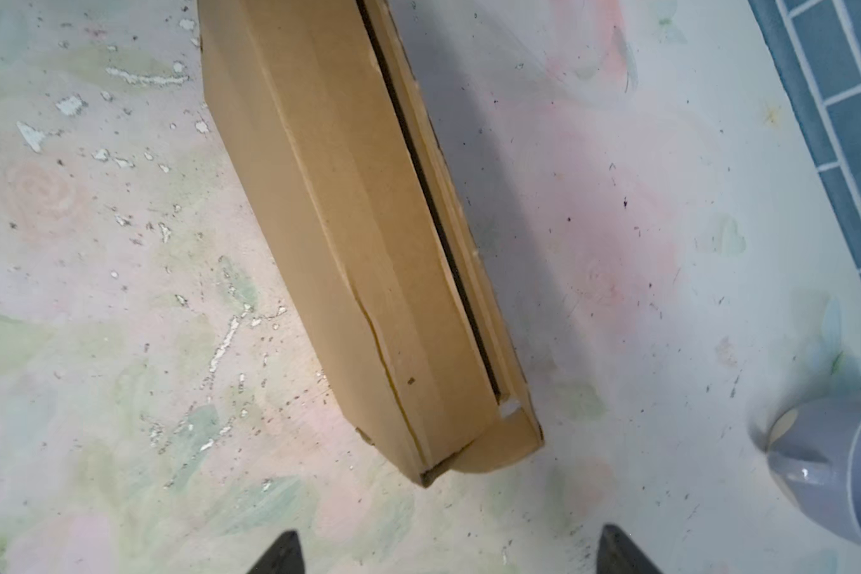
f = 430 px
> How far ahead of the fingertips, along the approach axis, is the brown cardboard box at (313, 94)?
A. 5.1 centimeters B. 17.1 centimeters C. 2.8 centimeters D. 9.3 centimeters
D
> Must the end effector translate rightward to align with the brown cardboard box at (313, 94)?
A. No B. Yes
A
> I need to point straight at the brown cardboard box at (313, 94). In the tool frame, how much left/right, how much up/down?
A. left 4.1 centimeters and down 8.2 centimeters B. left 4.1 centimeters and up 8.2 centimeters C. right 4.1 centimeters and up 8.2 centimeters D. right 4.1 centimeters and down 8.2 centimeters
B
